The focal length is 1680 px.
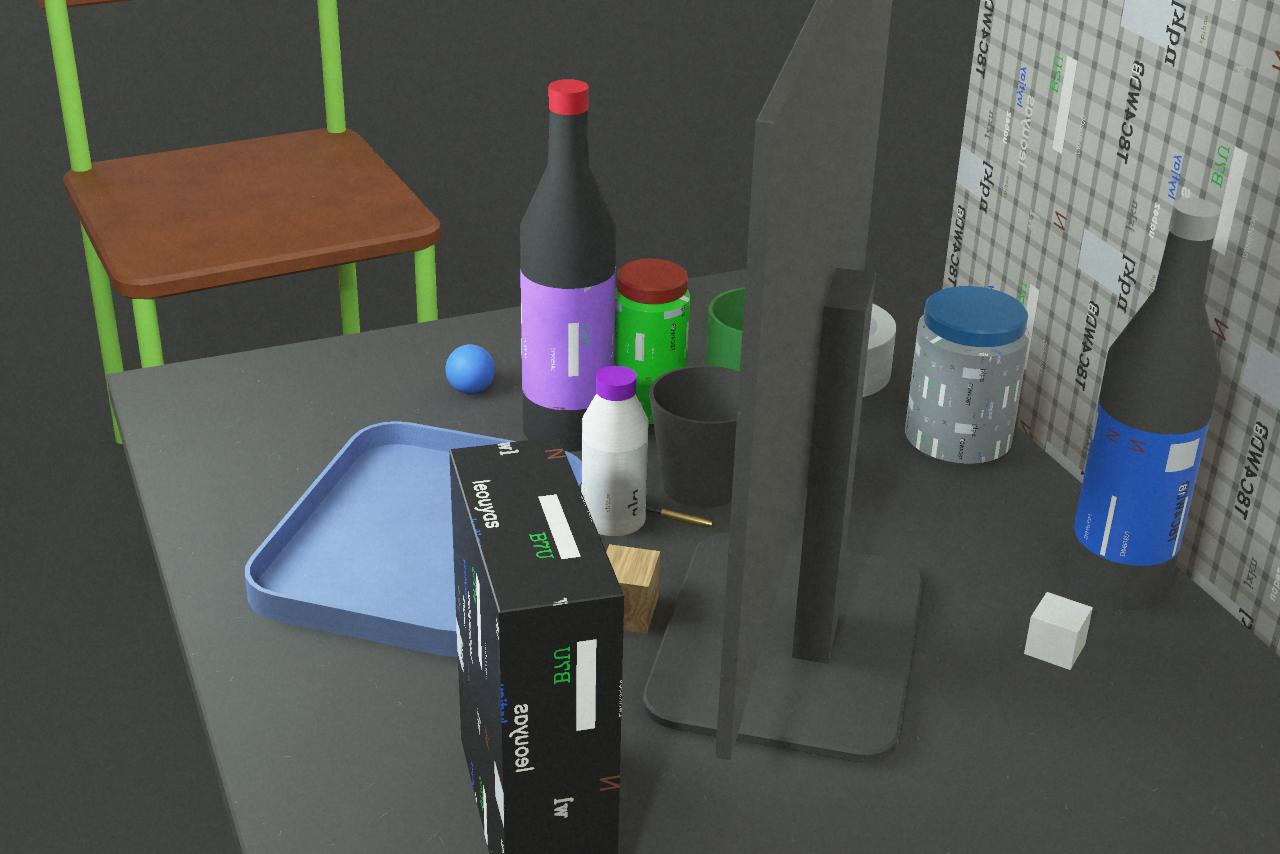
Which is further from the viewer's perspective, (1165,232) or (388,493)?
(1165,232)

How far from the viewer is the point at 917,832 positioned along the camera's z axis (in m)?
1.023

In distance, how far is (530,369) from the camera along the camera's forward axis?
4.461ft

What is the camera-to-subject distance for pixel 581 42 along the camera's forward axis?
4353 millimetres

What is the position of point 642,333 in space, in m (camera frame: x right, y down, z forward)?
(0.002, -0.076, 1.370)

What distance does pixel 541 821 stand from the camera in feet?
3.016

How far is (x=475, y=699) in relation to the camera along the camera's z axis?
979mm

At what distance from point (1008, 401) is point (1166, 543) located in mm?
207

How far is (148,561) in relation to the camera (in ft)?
7.795

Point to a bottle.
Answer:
(566, 278)

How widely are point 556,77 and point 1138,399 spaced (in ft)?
10.337

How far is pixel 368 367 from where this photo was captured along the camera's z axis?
1497mm

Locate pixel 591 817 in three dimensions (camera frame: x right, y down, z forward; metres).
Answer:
(-0.027, 0.216, 0.927)

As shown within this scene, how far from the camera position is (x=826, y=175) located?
3.034ft

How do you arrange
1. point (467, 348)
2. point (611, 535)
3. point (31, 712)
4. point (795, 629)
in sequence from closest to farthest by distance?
1. point (795, 629)
2. point (611, 535)
3. point (467, 348)
4. point (31, 712)

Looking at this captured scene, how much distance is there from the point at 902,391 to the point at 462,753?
0.588 m

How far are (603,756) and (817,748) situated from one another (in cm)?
21.6

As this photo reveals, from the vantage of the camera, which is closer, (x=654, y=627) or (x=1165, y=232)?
(x=654, y=627)
